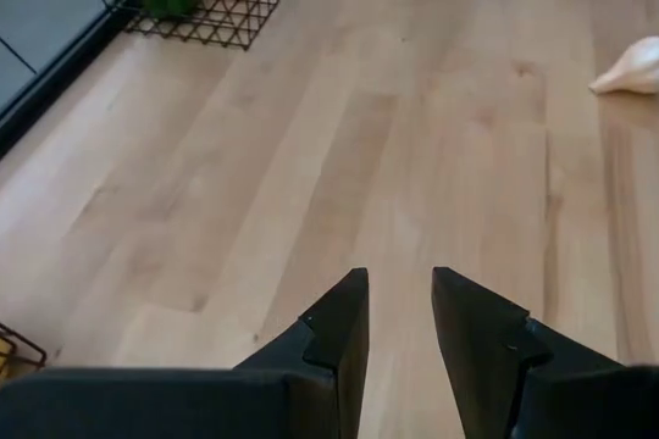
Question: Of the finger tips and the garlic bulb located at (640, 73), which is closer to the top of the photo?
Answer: The garlic bulb located at (640, 73) is nearer the top of the photo than the finger tips.

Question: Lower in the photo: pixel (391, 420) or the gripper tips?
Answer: Pixel (391, 420) is lower in the photo.

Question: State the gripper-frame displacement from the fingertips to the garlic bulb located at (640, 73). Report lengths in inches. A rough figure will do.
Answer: 10 inches to the right, 2 inches up and 11 inches forward in the gripper frame.

